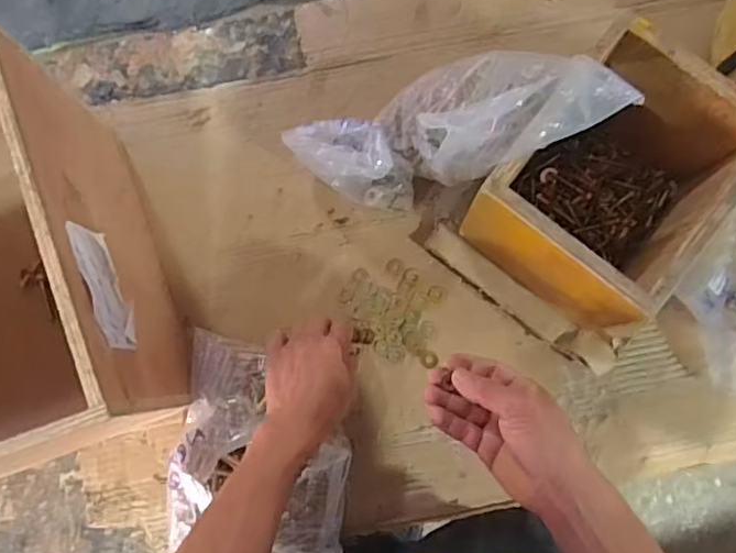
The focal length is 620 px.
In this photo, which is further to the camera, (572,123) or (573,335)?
(573,335)

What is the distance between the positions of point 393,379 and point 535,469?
0.24m

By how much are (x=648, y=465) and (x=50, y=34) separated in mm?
1563

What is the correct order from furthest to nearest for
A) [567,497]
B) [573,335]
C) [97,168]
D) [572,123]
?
[573,335] → [97,168] → [572,123] → [567,497]

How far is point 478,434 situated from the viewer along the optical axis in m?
0.51

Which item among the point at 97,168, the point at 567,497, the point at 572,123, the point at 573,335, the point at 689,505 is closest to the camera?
the point at 567,497

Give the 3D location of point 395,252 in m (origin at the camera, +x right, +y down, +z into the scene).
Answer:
(0.031, -0.025, 0.686)

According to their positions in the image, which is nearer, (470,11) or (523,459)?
(523,459)

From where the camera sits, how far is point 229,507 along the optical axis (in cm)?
48.2

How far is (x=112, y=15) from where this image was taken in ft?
5.05

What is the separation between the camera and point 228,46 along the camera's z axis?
2.386ft

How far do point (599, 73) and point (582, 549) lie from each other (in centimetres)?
37.1

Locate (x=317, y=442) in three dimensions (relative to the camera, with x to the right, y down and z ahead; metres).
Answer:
(-0.044, 0.147, 0.543)

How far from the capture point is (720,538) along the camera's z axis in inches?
52.30

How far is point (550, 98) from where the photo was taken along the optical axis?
0.53 metres

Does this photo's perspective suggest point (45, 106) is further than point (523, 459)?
Yes

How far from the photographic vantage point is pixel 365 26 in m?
0.72

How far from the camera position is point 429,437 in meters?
0.65

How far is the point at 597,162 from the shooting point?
0.66 metres

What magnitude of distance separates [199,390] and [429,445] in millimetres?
242

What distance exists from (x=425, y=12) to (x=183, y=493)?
57.6 centimetres

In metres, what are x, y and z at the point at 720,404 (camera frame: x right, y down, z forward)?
(0.368, 0.134, 0.637)

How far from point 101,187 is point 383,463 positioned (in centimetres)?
38.9
